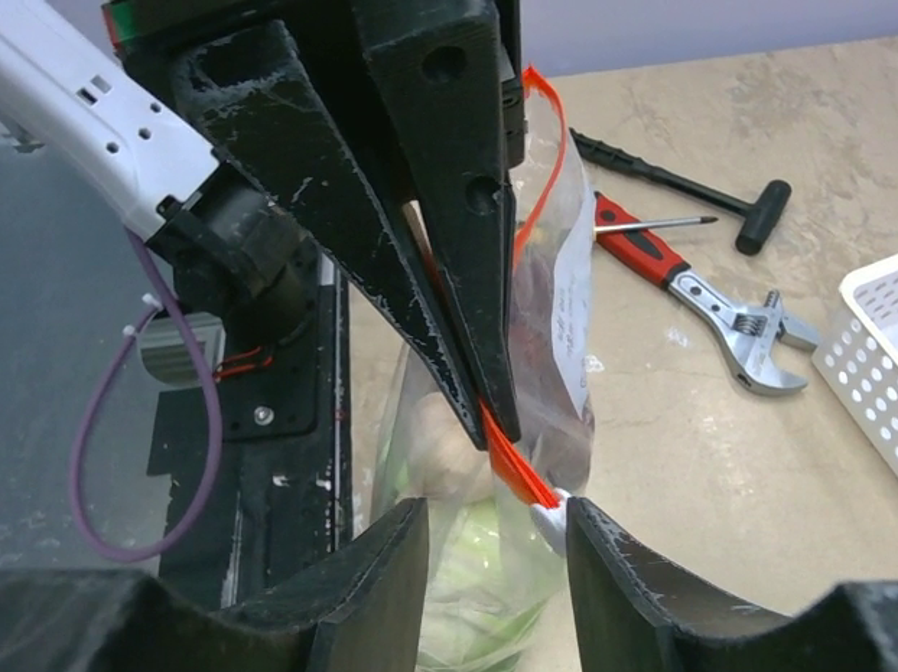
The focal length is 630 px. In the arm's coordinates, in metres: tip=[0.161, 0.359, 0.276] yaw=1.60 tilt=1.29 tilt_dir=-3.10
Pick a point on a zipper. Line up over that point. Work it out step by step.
Zipper: pixel (510, 454)
Spot straight below the gripper: (508, 606)
Offset right in the image ≈ 0.004 m
Offset up in the image ≈ 0.019 m
Image right, in the arm's axes = (cos(yaw), sin(yaw)) = (cos(1.60), sin(1.60)) = (-0.029, 1.000)
Image up, in the arm's axes = (-sin(yaw), cos(yaw)) = (-1.000, -0.029)
Move = offset right * image right + offset up * image up = 0.004 * (-0.029, 1.000) + 0.019 * (-1.000, -0.029) = (-0.019, 0.003) m
Target = tip + move = (0.161, 0.359) + (-0.019, 0.003) = (0.142, 0.362) m
Length of the move = sqrt((-0.019)^2 + 0.003^2) = 0.019 m
Lined up already (within 0.02 m)? 0.019 < 0.02, so yes
